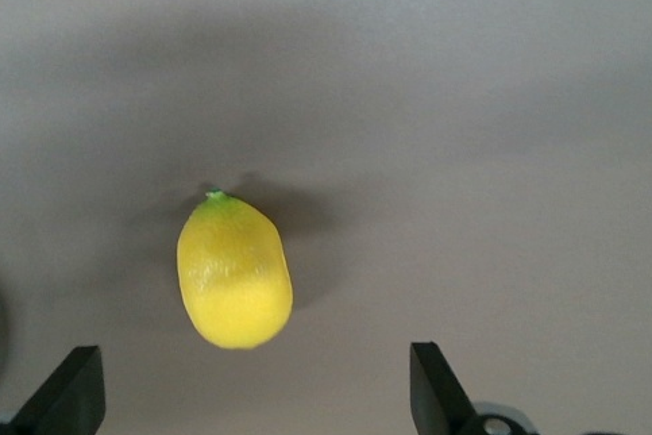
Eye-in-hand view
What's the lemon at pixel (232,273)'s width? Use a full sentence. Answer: The physical width of the lemon at pixel (232,273) comes out to 5.8 cm.
